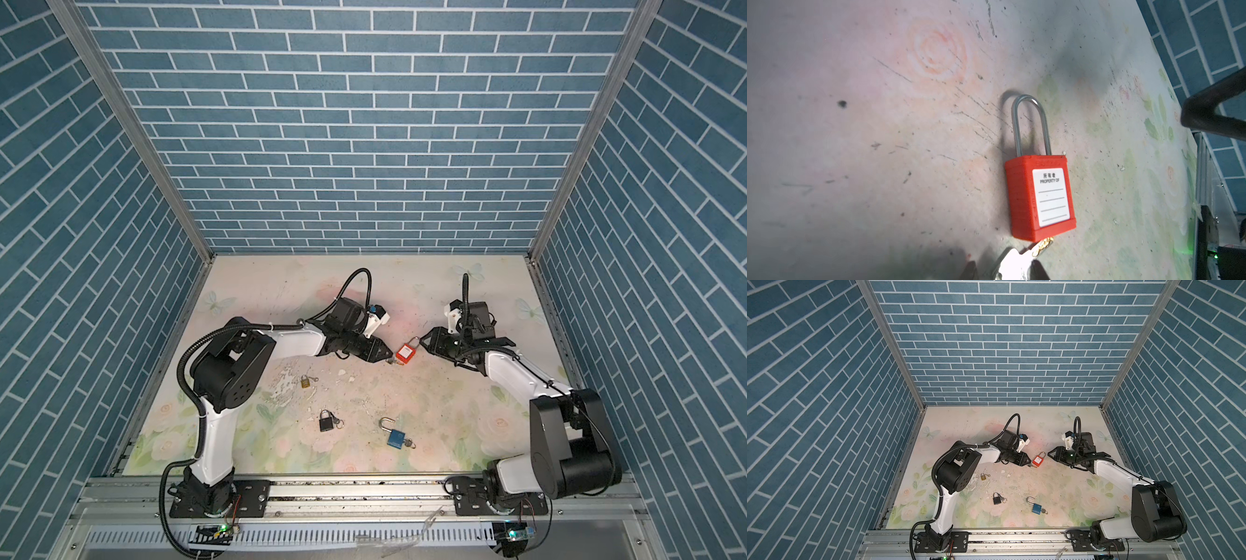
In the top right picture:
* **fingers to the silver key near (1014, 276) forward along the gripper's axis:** 0.009 m
